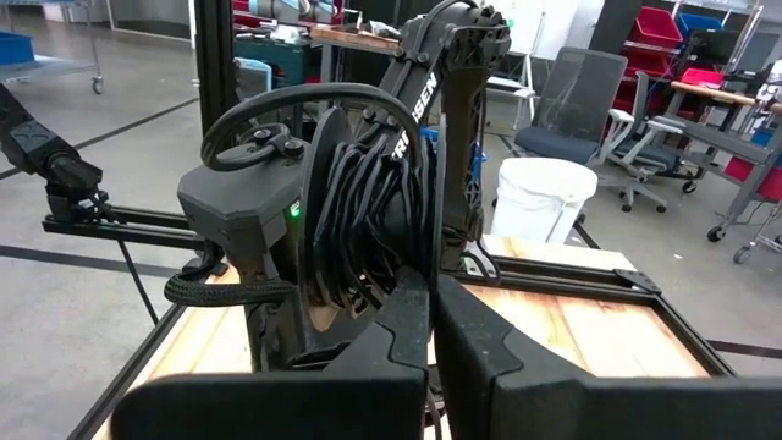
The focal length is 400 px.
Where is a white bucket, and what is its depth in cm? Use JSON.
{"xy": [546, 188], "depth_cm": 167.2}
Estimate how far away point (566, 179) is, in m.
1.74
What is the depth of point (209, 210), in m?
0.20
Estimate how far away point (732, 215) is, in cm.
287.1
